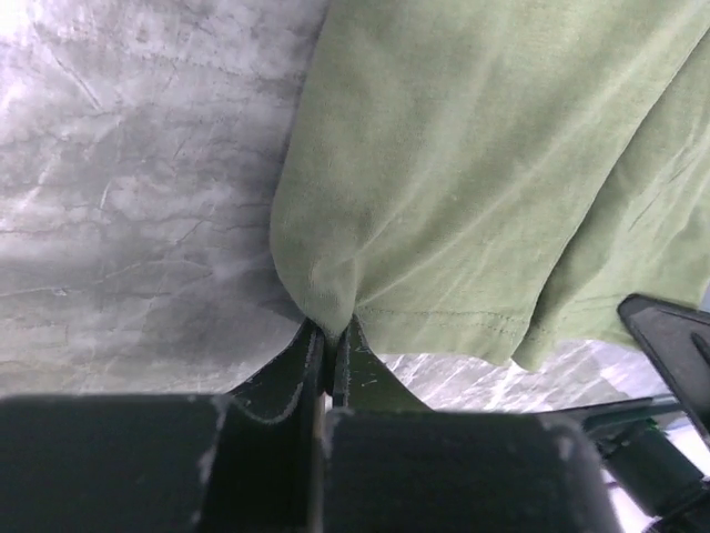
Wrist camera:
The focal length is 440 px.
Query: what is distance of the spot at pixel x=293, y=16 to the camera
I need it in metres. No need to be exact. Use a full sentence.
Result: The spot at pixel x=293, y=16 has a depth from the camera of 0.09 metres.
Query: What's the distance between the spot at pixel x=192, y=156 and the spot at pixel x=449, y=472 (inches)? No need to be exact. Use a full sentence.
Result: The direct distance between the spot at pixel x=192, y=156 and the spot at pixel x=449, y=472 works out to 4 inches.
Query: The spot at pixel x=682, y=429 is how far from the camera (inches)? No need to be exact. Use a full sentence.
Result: The spot at pixel x=682, y=429 is at a depth of 19 inches.
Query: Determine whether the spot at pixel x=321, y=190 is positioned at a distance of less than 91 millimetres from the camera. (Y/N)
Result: N
